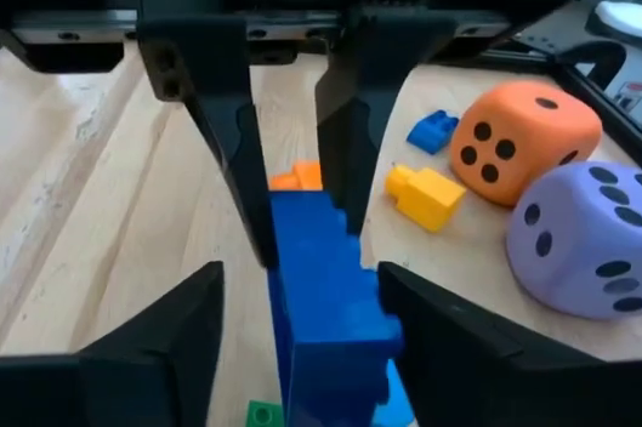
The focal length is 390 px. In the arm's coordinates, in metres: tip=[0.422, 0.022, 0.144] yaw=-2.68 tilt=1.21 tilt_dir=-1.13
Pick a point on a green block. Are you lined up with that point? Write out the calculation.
Green block: pixel (263, 408)
Spot straight below the gripper: (301, 277)
Gap right in the picture ≈ -0.003 m
Gap up in the picture ≈ 0.013 m (as if seen from straight overhead; perspective puts the point's pixel below the landing spot)
Picture right, in the arm's axes = (cos(yaw), sin(yaw)) = (cos(-2.68), sin(-2.68)) = (-0.895, -0.445)
Picture up, in the arm's axes = (-sin(yaw), cos(yaw)) = (0.445, -0.895)
Move = gap right × picture right + gap up × picture up = -0.003 × (-0.895, -0.445) + 0.013 × (0.445, -0.895) = (0.008, -0.010) m
New position = tip + move = (0.422, 0.022) + (0.008, -0.010) = (0.430, 0.012) m
Distance to move = √(0.008² + (-0.010)²) = 0.013 m
Lined up (within 0.02 m)? 0.013 < 0.02, so yes
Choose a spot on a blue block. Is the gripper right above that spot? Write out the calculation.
Blue block: pixel (433, 130)
Spot straight below the gripper: (301, 277)
Gap right in the picture ≈ 0.160 m
Gap up in the picture ≈ 0.270 m
Picture right, in the arm's axes = (cos(yaw), sin(yaw)) = (cos(-2.68), sin(-2.68)) = (-0.895, -0.445)
Picture up, in the arm's axes = (-sin(yaw), cos(yaw)) = (0.445, -0.895)
Move = gap right × picture right + gap up × picture up = 0.160 × (-0.895, -0.445) + 0.270 × (0.445, -0.895) = (-0.023, -0.313) m
New position = tip + move = (0.422, 0.022) + (-0.023, -0.313) = (0.399, -0.291) m
Distance to move = √((-0.023)² + (-0.313)²) = 0.314 m
Lined up (within 0.02 m)? 0.314 ≥ 0.02, so no
